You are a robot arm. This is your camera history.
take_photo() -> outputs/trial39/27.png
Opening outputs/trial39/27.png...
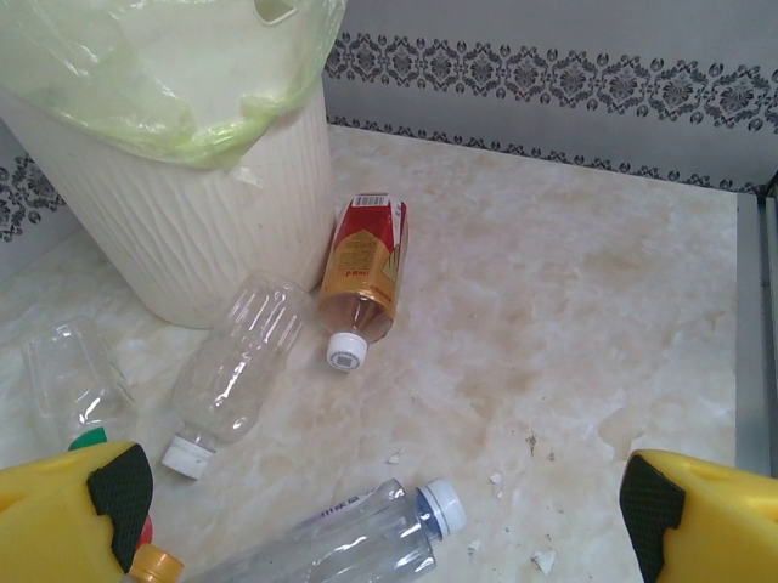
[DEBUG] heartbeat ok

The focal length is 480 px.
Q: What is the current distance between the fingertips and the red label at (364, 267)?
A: about 311 mm
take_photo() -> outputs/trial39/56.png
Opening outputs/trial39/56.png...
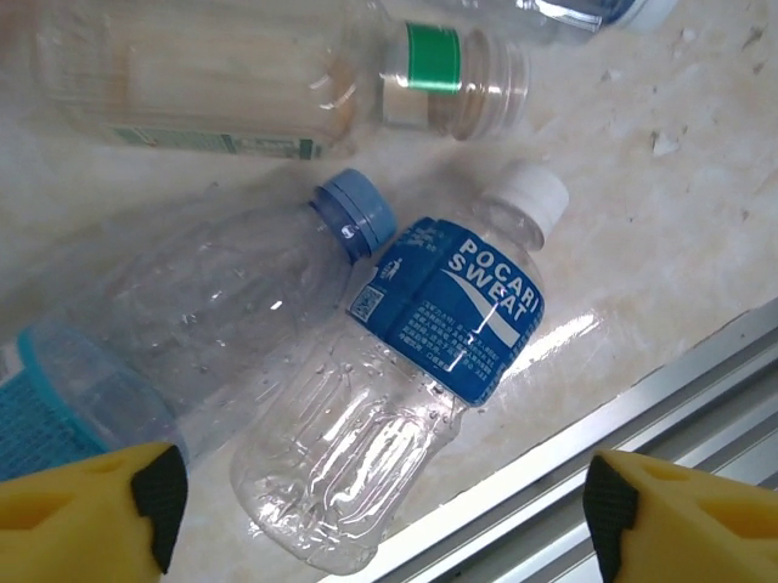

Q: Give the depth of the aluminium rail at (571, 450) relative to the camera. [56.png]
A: about 234 mm
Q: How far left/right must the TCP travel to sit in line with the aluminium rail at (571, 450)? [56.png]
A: right: 93 mm
